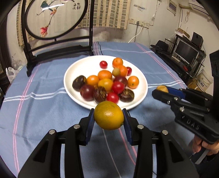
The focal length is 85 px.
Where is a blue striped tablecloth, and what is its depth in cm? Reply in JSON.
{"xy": [41, 109], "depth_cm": 17.4}
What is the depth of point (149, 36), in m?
0.998
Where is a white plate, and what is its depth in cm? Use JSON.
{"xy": [71, 76], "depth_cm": 24.3}
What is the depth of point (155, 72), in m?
0.347
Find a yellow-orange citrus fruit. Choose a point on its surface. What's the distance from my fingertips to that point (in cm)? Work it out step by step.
Where the fingertips would meet: at (108, 112), depth ≈ 13.1 cm
Yellow-orange citrus fruit: at (109, 115), depth ≈ 9.3 cm
Ahead = object depth − fingertip depth = 9.3 − 13.1 = -3.8 cm
Right of the fingertips ≈ 0.1 cm
Down from the fingertips ≈ -0.6 cm
Straight-line distance = √(ahead² + right² + down²) = √((-3.8)² + 0.1² + (-0.6)²) = 3.8 cm
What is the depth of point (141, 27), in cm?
88.1
